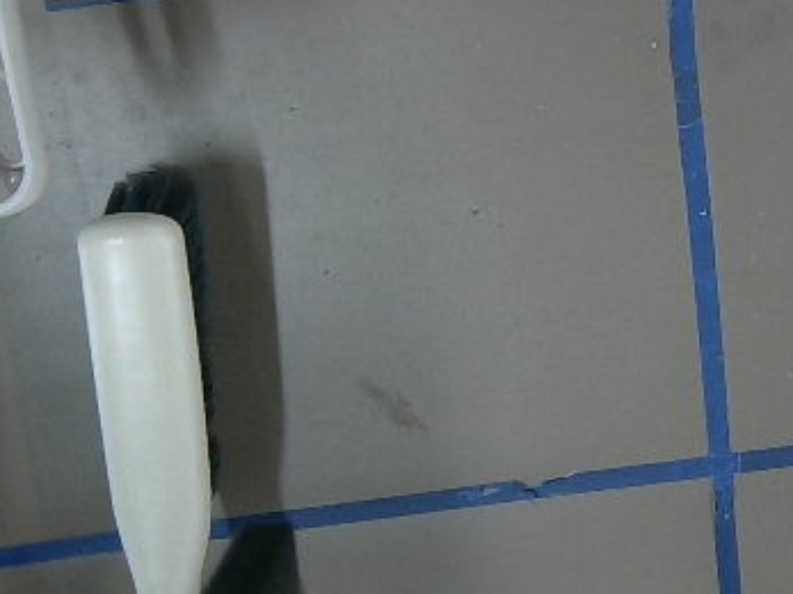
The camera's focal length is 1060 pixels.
Estimate the camera's range to the brush handle located at (133, 254). Use a full sentence.

The camera depth at the brush handle located at (133, 254) is 0.385 m.

What lateral offset do the fingertips have to make up to be aligned with the brush handle located at (133, 254)? Use a full sentence.

The lateral shift required before the jaws line up with the brush handle located at (133, 254) is 0.157 m to the left.

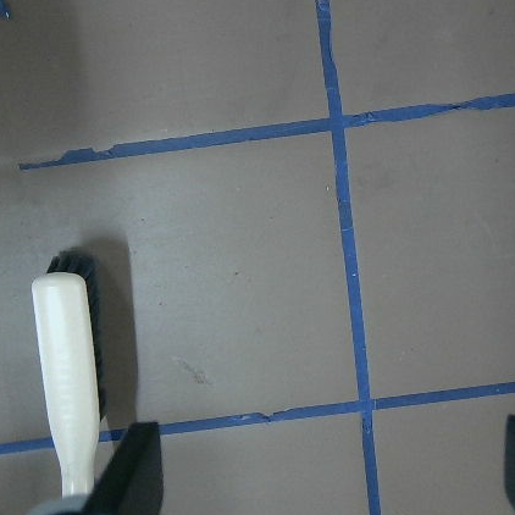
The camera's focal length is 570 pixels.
Estimate the camera's range to the brush handle located at (60, 300). Use a full sentence.

The camera depth at the brush handle located at (60, 300) is 0.405 m.

What lateral offset do the fingertips have to make up to be aligned with the brush handle located at (60, 300)? Use a full sentence.

The lateral shift required before the jaws line up with the brush handle located at (60, 300) is 0.174 m to the left.

